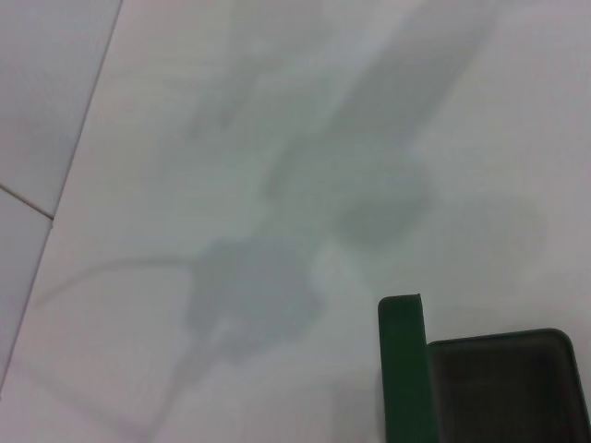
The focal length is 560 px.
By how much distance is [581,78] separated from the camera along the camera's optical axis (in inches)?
11.76

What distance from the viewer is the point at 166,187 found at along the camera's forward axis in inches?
15.95

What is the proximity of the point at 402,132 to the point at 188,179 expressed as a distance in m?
0.154

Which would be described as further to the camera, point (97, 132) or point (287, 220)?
point (97, 132)

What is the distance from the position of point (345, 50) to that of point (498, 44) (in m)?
0.102

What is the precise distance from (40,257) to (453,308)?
309 millimetres

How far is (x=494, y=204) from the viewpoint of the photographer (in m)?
0.281

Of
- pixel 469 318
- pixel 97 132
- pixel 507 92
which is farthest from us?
pixel 97 132

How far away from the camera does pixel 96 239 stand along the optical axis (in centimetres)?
40.8

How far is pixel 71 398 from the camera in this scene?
1.086ft

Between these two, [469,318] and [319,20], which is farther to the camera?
[319,20]

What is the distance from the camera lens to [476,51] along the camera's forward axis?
0.338m

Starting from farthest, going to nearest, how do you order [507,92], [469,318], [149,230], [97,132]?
[97,132]
[149,230]
[507,92]
[469,318]

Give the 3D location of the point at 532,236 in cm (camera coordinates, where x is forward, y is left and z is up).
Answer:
(26.2, -11.2, -0.6)

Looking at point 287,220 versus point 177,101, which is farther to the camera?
point 177,101

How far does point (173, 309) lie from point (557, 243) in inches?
8.22

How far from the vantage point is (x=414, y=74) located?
35.2 cm

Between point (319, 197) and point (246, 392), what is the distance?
0.402 feet

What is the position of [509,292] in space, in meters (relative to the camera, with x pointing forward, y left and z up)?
(0.251, -0.098, -0.030)

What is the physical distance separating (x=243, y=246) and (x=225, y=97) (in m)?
0.137

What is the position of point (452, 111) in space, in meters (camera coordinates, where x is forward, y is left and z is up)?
(0.327, -0.095, 0.065)

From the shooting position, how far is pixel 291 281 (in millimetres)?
309

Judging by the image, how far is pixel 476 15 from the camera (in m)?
0.351
